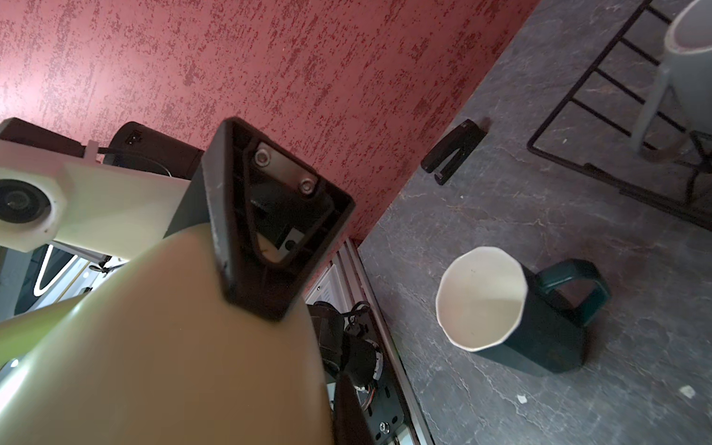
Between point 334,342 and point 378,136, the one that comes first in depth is point 334,342.
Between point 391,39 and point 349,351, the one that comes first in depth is point 349,351.
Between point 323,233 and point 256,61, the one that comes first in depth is point 323,233.
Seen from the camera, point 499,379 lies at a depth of 358 millimetres.
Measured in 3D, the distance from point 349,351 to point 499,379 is 188 millimetres.
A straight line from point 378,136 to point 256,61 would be 277 millimetres long.
